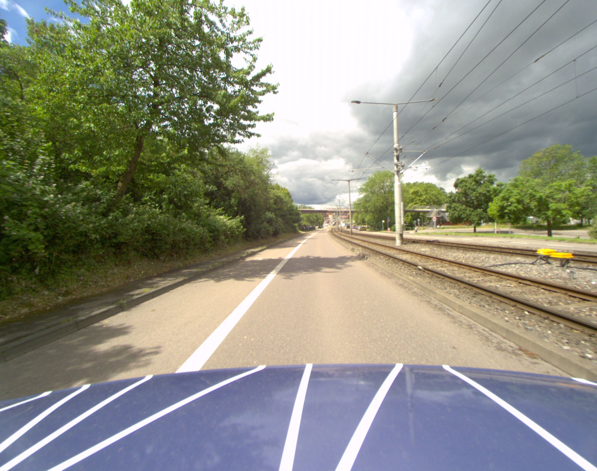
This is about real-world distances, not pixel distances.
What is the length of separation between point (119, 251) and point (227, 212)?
44.1 ft

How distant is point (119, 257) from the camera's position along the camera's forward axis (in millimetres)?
8760

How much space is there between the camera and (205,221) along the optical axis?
53.7 ft

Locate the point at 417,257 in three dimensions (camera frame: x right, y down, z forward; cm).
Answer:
(588, 109, 1285)

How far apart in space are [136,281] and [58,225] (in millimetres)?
2839

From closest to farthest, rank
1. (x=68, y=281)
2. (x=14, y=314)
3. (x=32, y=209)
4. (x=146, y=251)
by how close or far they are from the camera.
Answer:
(x=14, y=314), (x=32, y=209), (x=68, y=281), (x=146, y=251)

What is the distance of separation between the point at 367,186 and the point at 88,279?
249 feet

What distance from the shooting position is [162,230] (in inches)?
404

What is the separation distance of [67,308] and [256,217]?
17.6 metres

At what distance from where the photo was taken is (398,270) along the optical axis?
924 cm

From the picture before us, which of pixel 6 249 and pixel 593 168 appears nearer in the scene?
pixel 6 249

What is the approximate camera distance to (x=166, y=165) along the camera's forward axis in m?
10.4

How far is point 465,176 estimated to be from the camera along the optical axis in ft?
159

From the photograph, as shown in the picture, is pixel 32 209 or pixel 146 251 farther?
pixel 146 251

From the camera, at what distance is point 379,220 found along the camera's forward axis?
76.8 metres

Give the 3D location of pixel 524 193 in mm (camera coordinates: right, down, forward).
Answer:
(25620, -4706, 28985)

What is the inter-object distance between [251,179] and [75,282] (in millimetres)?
18398

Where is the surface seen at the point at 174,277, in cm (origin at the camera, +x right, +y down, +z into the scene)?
(-427, 142, 943)

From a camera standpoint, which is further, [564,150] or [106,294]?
[564,150]

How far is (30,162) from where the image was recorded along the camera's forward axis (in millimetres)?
6402

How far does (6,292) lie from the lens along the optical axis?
5.37 metres

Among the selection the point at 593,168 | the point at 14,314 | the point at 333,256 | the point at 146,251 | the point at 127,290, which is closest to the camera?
the point at 14,314

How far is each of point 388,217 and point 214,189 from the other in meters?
62.4
